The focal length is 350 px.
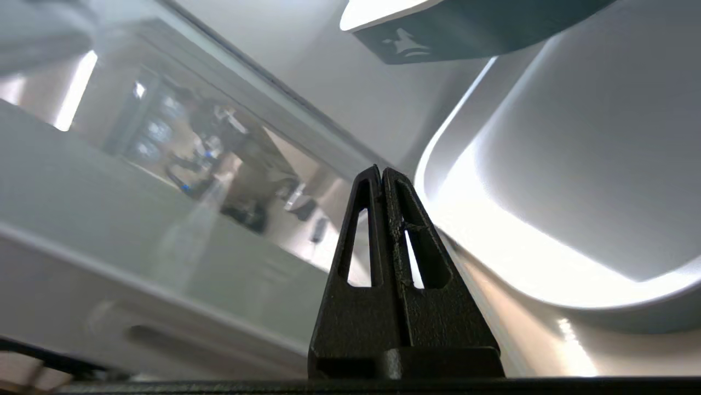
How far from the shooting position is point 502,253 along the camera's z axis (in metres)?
0.372

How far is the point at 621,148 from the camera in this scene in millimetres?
337

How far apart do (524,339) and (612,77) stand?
0.293 meters

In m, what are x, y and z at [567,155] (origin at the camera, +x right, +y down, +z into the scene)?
(0.233, -0.048, 0.386)

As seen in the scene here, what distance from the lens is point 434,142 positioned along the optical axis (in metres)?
0.518

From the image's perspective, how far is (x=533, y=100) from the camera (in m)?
0.472

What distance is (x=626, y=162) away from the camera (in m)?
0.326

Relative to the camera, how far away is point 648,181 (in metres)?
0.300

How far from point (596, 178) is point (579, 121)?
85 millimetres

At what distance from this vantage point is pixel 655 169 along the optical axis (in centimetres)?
30.1

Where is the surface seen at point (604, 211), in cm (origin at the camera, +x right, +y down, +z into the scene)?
(22.8, 1.0, 32.1)

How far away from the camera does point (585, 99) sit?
400 mm

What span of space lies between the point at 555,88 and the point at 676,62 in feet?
0.407

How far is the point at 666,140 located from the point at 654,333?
0.166 metres

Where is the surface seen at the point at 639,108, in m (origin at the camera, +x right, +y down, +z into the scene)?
(0.276, -0.087, 0.341)

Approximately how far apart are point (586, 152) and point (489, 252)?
0.142m

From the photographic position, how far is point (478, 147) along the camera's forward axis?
1.717ft
